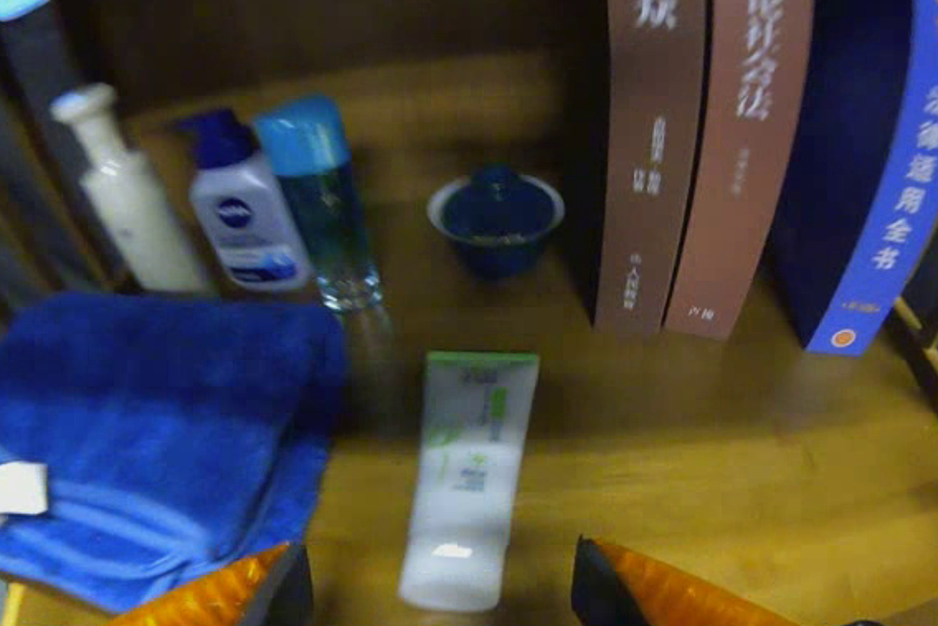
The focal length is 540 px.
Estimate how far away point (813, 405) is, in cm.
22.2
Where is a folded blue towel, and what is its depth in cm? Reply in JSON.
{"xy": [151, 436], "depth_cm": 18.3}
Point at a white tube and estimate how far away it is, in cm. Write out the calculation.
Location: (469, 479)
Opposite edges: (418, 475), (517, 487)
Apparent size = √((517 − 418)² + (487 − 475)²) = 100 px
Physical size ≈ 4.2 cm
Distance from the camera = focal length × physical size / apparent size = 540 × 4.2 / 100 = 22.7 cm
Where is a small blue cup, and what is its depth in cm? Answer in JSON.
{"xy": [497, 218], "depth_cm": 28.9}
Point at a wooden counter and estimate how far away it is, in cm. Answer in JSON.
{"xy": [760, 469], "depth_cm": 20.4}
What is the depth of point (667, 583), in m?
0.108
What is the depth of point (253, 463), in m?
0.186
